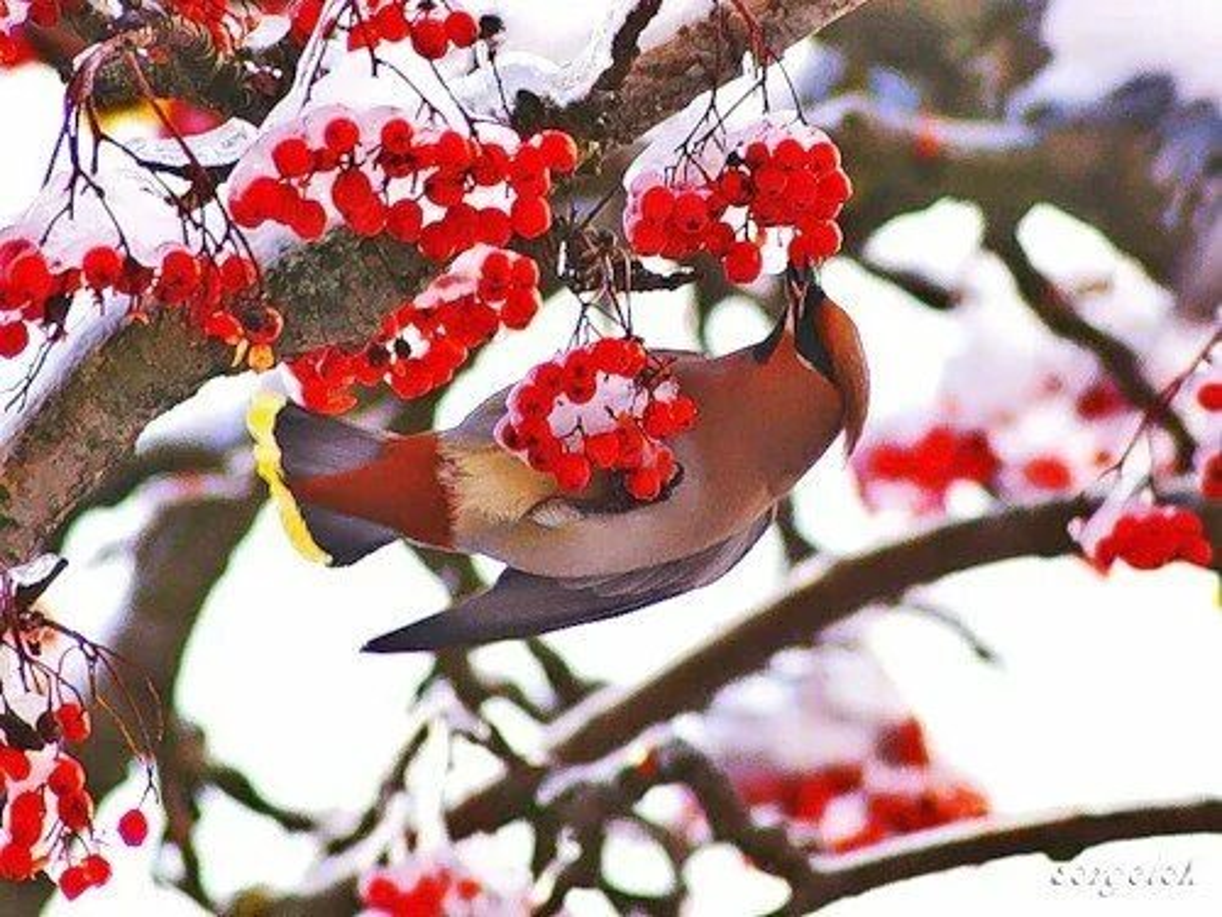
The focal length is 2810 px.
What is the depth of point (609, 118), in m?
0.813
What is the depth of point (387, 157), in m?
0.735
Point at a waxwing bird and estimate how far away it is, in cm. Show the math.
Position in the image: (597, 519)
Edge pixels: (299, 544), (861, 426)
Apparent span = √((861 − 299)² + (544 − 426)²) = 574 px
Actual span ≈ 18.4 cm
Depth = focal length × actual span ÷ apparent span = 2810 × 18.4 ÷ 574 = 90.1 cm
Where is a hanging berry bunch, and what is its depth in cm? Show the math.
Position in the image: (402, 182)
Edge pixels: (235, 174), (575, 167)
Apparent span = √((575 − 235)² + (174 − 167)²) = 340 px
Actual span ≈ 8.9 cm
Depth = focal length × actual span ÷ apparent span = 2810 × 8.9 ÷ 340 = 73.6 cm
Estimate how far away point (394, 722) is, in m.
1.242
